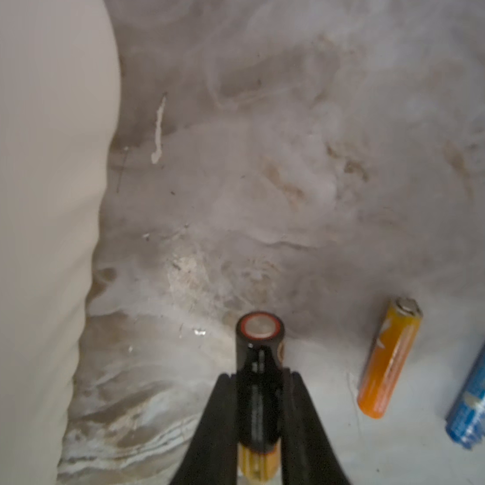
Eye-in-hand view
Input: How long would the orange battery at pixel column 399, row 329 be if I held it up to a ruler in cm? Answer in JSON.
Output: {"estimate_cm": 4.4}
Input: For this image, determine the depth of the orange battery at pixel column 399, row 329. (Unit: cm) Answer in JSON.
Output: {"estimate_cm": 9.7}
